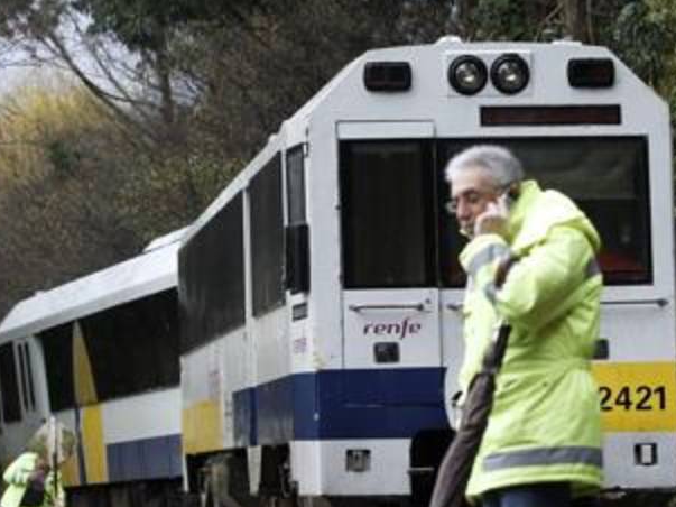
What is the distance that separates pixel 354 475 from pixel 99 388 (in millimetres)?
11455

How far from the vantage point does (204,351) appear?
56.2ft

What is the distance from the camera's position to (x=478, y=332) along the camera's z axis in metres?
6.23

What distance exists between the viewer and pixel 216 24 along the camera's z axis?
2888 centimetres

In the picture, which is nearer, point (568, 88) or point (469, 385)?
point (469, 385)

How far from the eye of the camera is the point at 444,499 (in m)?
6.35

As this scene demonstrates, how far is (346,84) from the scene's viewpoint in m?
12.2

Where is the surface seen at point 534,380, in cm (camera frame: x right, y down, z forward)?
(58, 38, 605)

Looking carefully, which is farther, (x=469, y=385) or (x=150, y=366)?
(x=150, y=366)

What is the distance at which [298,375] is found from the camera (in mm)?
12306

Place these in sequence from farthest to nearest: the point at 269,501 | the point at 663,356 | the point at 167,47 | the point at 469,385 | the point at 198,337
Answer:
the point at 167,47
the point at 198,337
the point at 269,501
the point at 663,356
the point at 469,385

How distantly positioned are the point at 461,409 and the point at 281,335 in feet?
21.6

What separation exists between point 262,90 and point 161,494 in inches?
602

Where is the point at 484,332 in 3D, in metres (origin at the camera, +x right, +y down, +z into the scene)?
(0.45, 0.24, 6.19)

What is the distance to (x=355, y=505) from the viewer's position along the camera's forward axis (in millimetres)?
12214

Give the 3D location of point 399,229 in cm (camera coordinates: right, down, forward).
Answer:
(37, -14, 1216)

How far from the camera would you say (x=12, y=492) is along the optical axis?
804 inches

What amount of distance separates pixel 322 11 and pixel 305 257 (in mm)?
20412

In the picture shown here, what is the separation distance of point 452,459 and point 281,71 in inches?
1133

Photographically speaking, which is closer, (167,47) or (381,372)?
(381,372)

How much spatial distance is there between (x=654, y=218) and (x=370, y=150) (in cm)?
173

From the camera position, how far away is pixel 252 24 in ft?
106

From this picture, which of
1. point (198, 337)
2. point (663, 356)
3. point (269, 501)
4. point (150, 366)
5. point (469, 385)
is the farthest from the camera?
point (150, 366)
